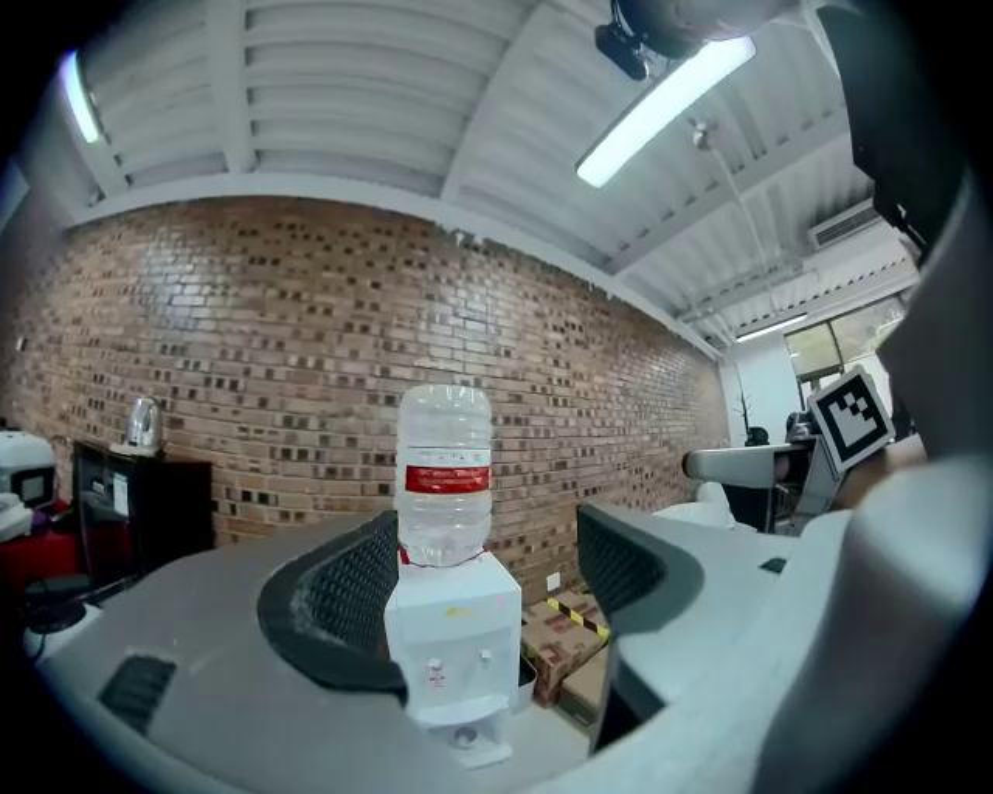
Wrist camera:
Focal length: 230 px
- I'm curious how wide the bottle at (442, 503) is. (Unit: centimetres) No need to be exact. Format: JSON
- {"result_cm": 20}
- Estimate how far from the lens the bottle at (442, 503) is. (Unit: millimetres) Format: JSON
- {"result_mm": 461}
